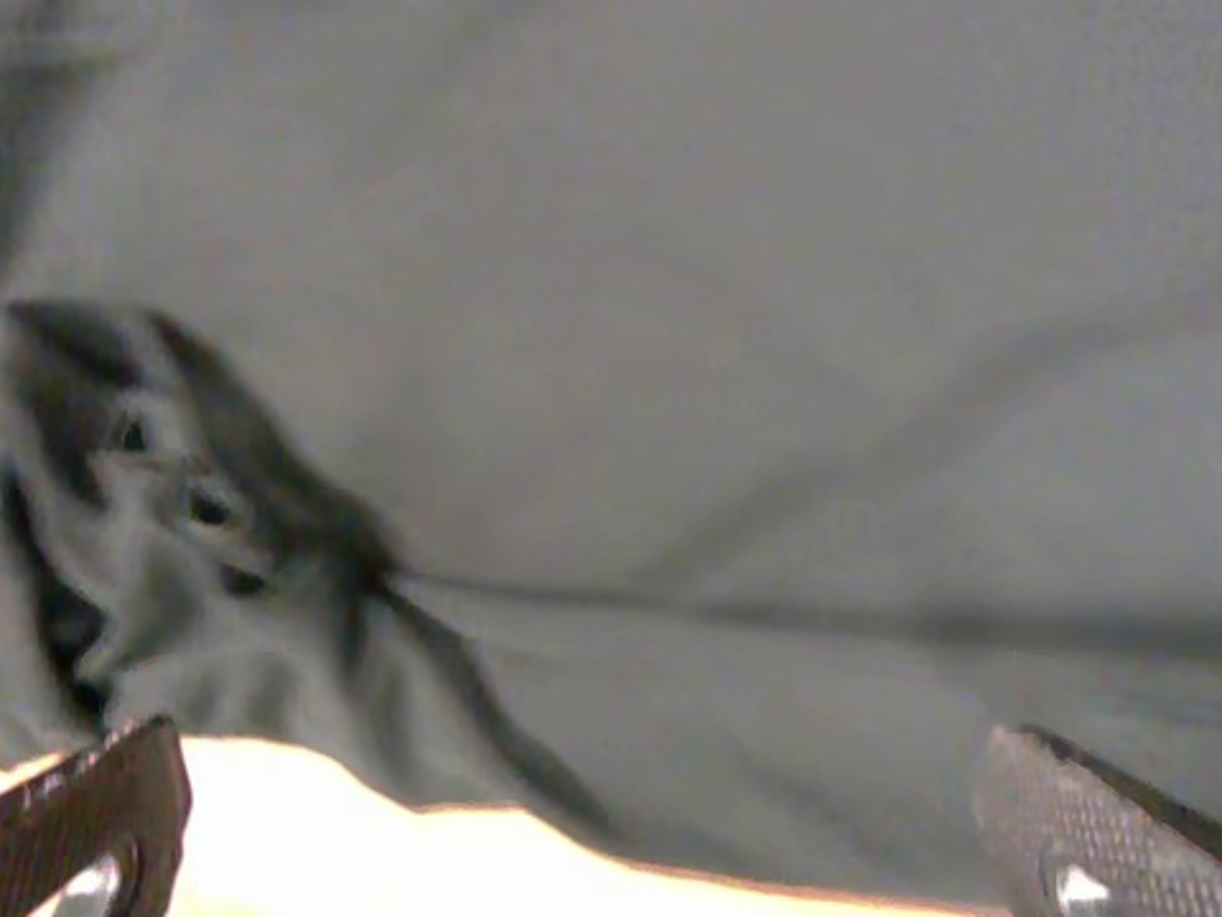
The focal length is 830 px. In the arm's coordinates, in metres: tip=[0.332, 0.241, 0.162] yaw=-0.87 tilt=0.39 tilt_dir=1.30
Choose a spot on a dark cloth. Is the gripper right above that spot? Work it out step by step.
Dark cloth: pixel (599, 408)
Going straight down, the gripper lands at: (727, 511)
Gap right in the picture ≈ -0.042 m
Gap up in the picture ≈ 0.032 m
Picture right, in the arm's axes = (cos(yaw), sin(yaw)) = (cos(-0.87), sin(-0.87)) = (0.645, -0.764)
Picture up, in the arm's axes = (-sin(yaw), cos(yaw)) = (0.764, 0.645)
Move = gap right * picture right + gap up * picture up = -0.042 * (0.645, -0.764) + 0.032 * (0.764, 0.645) = (-0.003, 0.053) m
Target = tip + move = (0.332, 0.241) + (-0.003, 0.053) = (0.329, 0.294) m
Distance to move = sqrt((-0.003)^2 + 0.053^2) = 0.053 m
Lined up (within 0.02 m)? 0.053 >= 0.02, so no
